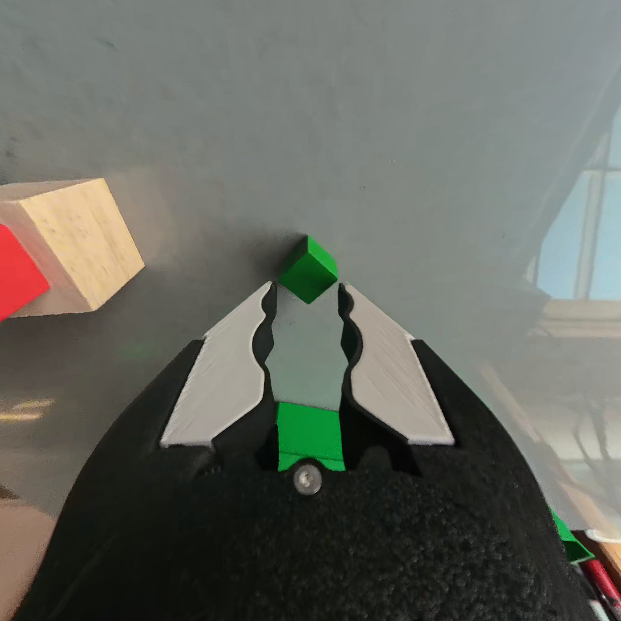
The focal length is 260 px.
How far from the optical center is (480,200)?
14.9 cm

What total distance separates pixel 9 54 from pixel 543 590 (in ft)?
0.756

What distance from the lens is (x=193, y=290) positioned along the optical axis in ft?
0.585

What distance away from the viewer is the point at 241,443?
2.63 inches

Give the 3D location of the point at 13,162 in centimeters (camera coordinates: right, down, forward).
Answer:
(-15.0, -7.5, 13.2)

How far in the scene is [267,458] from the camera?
198 mm

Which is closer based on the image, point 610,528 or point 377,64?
point 377,64

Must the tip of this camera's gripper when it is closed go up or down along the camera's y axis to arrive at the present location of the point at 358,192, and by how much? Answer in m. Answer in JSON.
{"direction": "up", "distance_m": 0.051}

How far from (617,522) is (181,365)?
0.840m

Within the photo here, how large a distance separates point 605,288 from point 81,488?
293mm

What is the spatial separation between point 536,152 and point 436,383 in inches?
5.65

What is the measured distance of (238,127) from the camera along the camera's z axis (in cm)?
12.6

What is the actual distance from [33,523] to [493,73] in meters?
4.035

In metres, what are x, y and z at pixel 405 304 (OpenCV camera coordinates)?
(0.069, -0.004, 0.190)

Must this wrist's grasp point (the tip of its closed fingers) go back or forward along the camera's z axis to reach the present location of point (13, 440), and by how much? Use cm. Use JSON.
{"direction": "forward", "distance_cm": 12.1}

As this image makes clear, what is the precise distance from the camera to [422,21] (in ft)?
0.351

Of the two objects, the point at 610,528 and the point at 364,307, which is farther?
the point at 610,528

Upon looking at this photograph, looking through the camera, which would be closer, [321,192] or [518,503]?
[518,503]

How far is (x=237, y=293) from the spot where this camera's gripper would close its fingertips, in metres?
0.058

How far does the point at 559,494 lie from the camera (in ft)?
1.328

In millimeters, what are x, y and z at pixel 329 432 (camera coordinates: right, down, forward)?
(17, 110, 235)

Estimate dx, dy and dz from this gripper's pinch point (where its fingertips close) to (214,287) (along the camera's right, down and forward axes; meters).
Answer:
(-0.066, -0.001, 0.025)

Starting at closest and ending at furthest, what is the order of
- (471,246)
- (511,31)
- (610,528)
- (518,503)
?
(518,503)
(511,31)
(471,246)
(610,528)

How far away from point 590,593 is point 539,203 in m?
2.522

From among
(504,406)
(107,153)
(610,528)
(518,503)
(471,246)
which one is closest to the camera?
(518,503)

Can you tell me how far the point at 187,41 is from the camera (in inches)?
4.27

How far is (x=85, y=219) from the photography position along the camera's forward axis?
12.4cm
